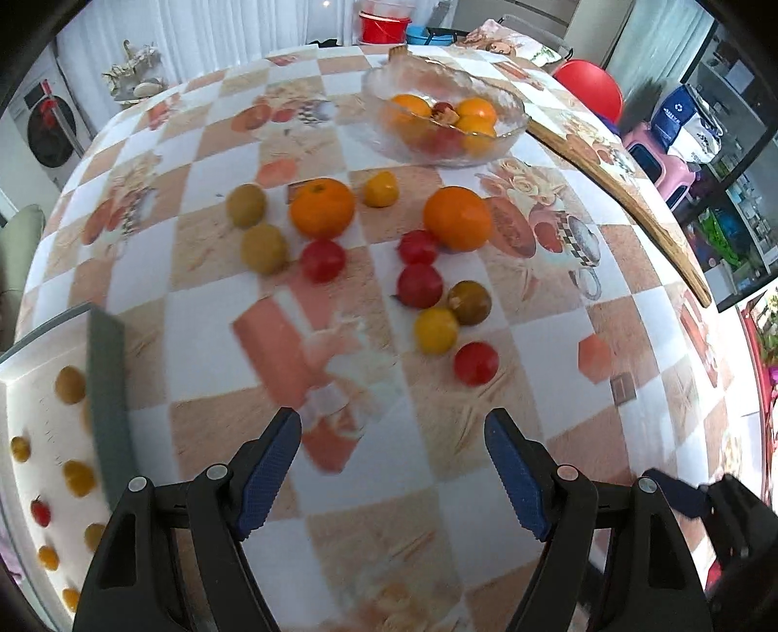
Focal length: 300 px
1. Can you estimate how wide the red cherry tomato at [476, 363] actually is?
Close to 2.1 centimeters.
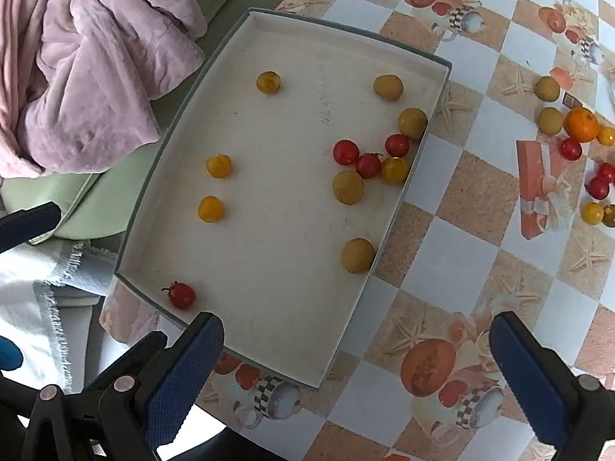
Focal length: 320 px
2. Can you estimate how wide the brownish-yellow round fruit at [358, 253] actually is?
Close to 2.5 centimeters.
